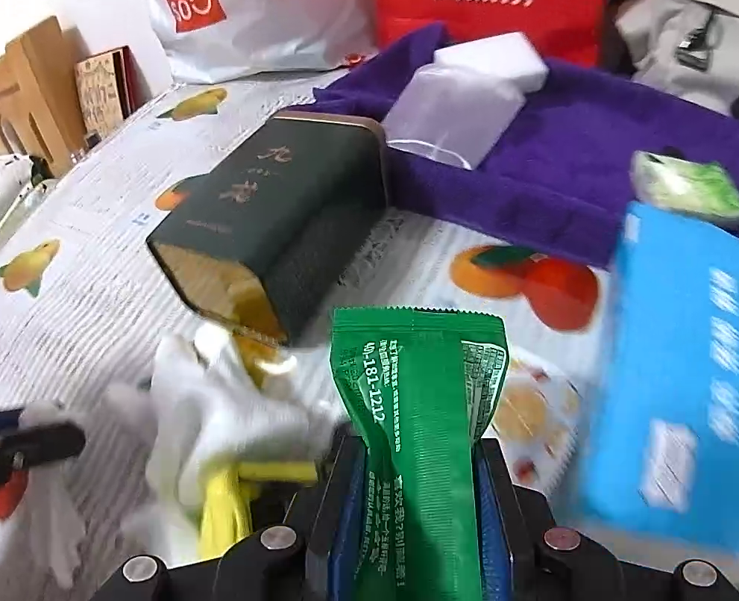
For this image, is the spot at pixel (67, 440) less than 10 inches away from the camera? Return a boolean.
True

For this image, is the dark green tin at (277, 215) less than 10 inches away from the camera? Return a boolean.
True

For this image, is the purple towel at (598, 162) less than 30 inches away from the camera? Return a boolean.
True

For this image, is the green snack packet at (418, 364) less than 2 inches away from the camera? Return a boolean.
False

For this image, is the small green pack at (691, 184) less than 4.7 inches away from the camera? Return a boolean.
False

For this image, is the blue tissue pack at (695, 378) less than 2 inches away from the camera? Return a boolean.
False

